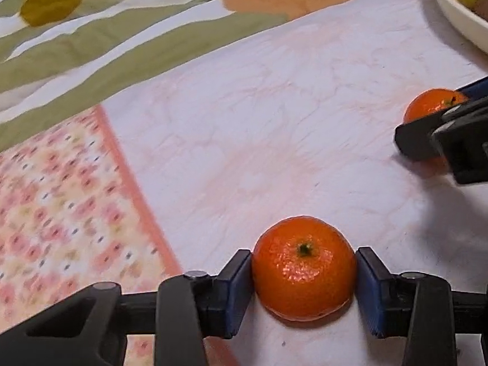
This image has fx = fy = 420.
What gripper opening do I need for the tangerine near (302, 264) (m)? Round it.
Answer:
~0.03 m.
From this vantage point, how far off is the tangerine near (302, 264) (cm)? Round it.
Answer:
~13 cm.
